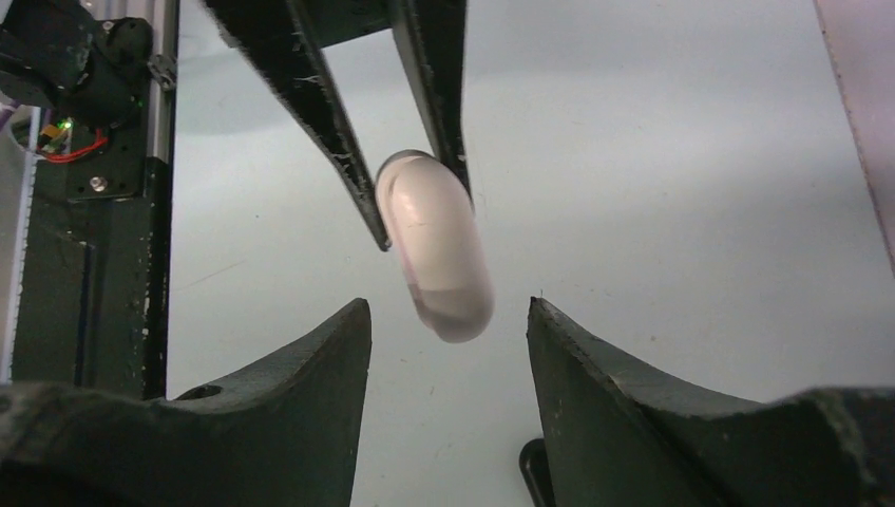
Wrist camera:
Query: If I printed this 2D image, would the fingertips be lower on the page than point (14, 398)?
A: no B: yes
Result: A
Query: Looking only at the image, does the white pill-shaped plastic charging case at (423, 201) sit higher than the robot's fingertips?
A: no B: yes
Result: B
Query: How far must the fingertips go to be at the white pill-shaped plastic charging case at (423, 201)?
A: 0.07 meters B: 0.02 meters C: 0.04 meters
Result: C
